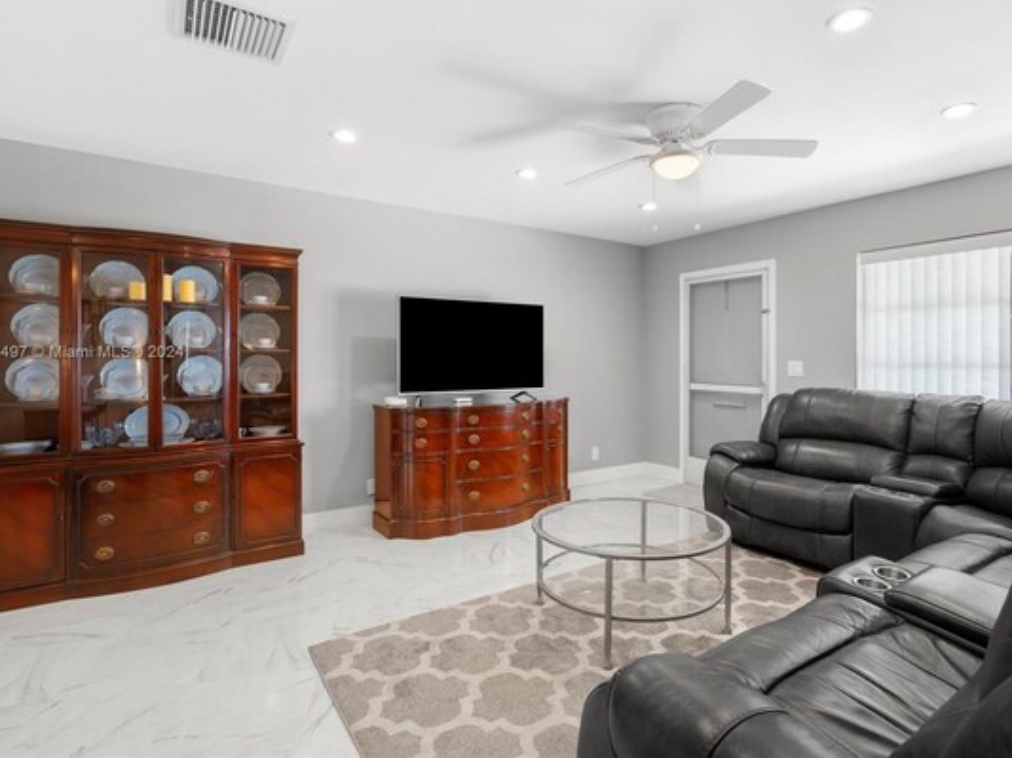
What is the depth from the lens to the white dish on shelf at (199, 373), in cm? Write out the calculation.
Edge pixels: (176, 376), (223, 376)
Actual size across the line of sight ≈ 29.5 cm
Size in pixels = 223 − 176 = 47 px
Focal length ≈ 550 px
Depth = focal length × actual size ÷ size in pixels = 550 × 29.5 ÷ 47 = 345.2 cm
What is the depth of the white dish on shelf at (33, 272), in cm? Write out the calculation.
Edge pixels: (8, 276), (59, 275)
Actual size across the line of sight ≈ 27.5 cm
Size in pixels = √((59 − 8)² + (276 − 275)²) = 51 px
Depth = focal length × actual size ÷ size in pixels = 550 × 27.5 ÷ 51 = 296.6 cm
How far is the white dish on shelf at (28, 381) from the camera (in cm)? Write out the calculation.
Edge pixels: (3, 378), (59, 378)
Actual size across the line of sight ≈ 29.9 cm
Size in pixels = 59 − 3 = 56 px
Depth = focal length × actual size ÷ size in pixels = 550 × 29.9 ÷ 56 = 293.7 cm
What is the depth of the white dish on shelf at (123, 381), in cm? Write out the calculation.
Edge pixels: (98, 378), (148, 378)
Actual size across the line of sight ≈ 28.8 cm
Size in pixels = 148 − 98 = 50 px
Depth = focal length × actual size ÷ size in pixels = 550 × 28.8 ÷ 50 = 316.8 cm
